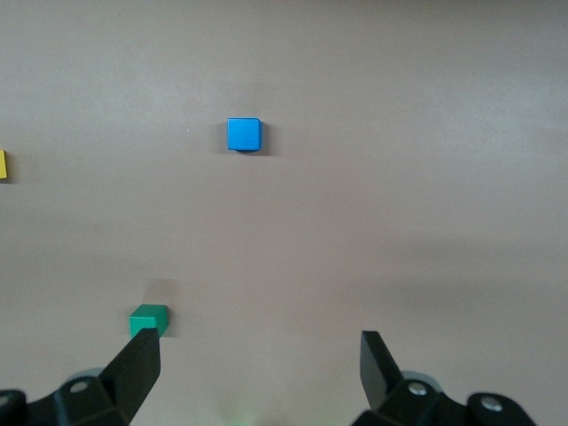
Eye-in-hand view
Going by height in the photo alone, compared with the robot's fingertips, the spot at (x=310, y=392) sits lower.
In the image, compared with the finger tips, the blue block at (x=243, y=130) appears higher.
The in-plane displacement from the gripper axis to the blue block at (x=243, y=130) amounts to 0.052 metres to the left and 0.145 metres up.
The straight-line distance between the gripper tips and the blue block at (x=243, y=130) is 0.420 metres.
